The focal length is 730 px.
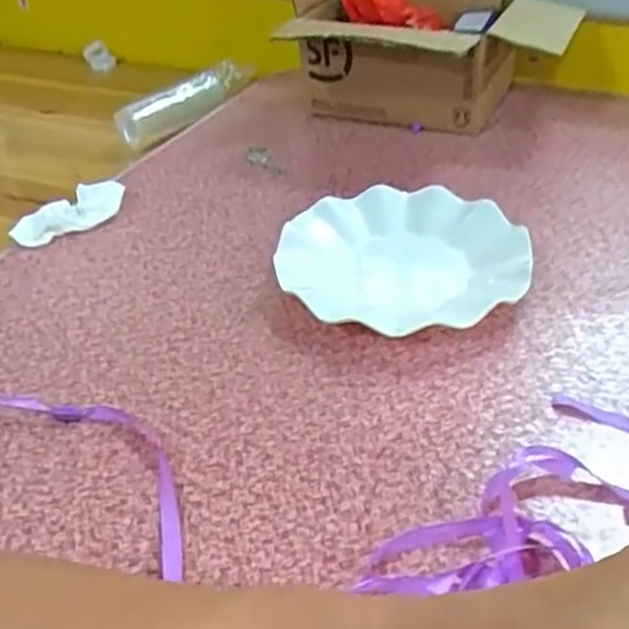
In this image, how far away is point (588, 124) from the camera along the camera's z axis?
28.65 inches

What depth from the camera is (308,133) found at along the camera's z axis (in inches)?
29.64

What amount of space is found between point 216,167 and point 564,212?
331mm

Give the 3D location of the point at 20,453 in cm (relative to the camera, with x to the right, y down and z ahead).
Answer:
(-17.0, 8.0, 43.8)

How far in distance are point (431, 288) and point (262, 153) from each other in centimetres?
28.5

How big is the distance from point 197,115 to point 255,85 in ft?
0.26

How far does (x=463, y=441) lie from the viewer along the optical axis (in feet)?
1.36

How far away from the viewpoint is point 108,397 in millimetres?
468

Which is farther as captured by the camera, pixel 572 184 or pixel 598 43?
pixel 598 43

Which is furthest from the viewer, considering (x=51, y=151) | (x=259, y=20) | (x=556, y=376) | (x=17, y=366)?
(x=259, y=20)

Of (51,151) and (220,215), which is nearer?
(220,215)

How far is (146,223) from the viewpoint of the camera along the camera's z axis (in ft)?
2.08

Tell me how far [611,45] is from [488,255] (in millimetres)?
383

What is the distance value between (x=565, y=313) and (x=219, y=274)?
0.26 m

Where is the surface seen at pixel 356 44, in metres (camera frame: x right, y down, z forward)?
(0.040, -0.253, 0.675)

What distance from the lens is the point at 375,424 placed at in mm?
431

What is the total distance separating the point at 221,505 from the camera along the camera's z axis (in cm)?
39.5

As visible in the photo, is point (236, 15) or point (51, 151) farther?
point (236, 15)

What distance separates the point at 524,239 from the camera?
1.717 feet

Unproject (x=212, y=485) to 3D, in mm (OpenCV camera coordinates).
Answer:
(-55, 93, 406)

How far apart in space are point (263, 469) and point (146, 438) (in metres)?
0.08

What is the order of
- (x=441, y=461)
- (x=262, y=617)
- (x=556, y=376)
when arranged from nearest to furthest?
(x=262, y=617), (x=441, y=461), (x=556, y=376)

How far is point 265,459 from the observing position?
0.42 m
